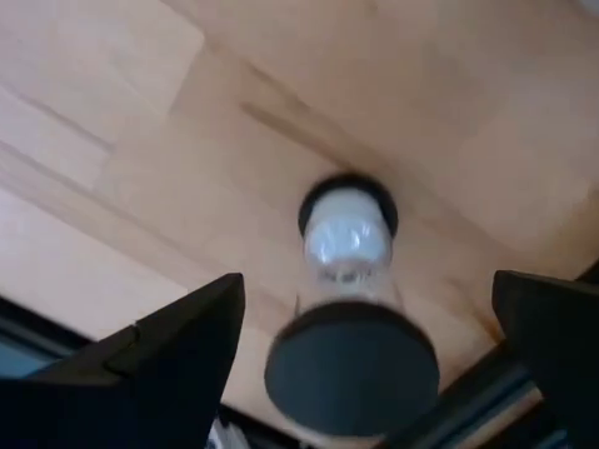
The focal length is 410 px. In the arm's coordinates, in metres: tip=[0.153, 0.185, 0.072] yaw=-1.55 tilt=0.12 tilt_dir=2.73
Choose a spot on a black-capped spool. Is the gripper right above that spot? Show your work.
Black-capped spool: pixel (349, 299)
Where the gripper would land: (375, 290)
Offset right in the picture ≈ -0.007 m
Offset up in the picture ≈ 0.000 m
Picture right, in the arm's axes = (cos(yaw), sin(yaw)) = (cos(-1.55), sin(-1.55)) = (0.021, -1.000)
Picture up, in the arm's axes = (-sin(yaw), cos(yaw)) = (1.000, 0.021)
Move = offset right × picture right + offset up × picture up = -0.007 × (0.021, -1.000) + 0.000 × (1.000, 0.021) = (0.000, 0.007) m
Goal = tip + move = (0.153, 0.185) + (0.000, 0.007) = (0.153, 0.192) m
Length of the move = √(0.000² + 0.007²) = 0.007 m
Lined up (within 0.02 m)? 0.007 < 0.02, so yes
